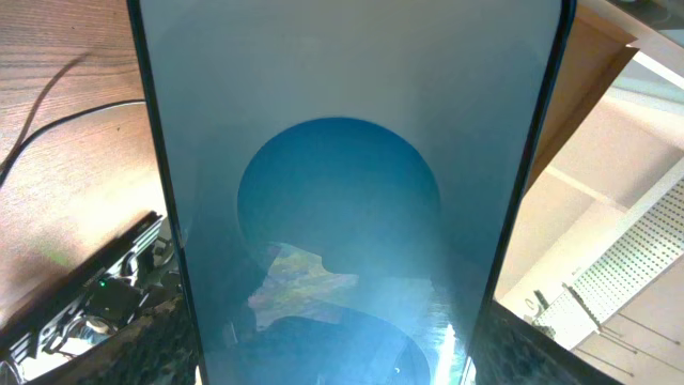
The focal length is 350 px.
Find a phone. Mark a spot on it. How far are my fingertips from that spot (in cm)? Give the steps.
Where the fingertips would meet: pixel (339, 316), depth ≈ 9.5 cm
Phone: pixel (345, 111), depth ≈ 7.1 cm
Ahead = object depth − fingertip depth = 7.1 − 9.5 = -2.4 cm
Right of the fingertips ≈ 0.2 cm
Down from the fingertips ≈ -5.0 cm
Straight-line distance = √(ahead² + right² + down²) = √((-2.4)² + 0.2² + (-5.0)²) = 5.5 cm
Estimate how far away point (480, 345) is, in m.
0.090
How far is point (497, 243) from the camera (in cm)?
8.2
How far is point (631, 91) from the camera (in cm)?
196.1
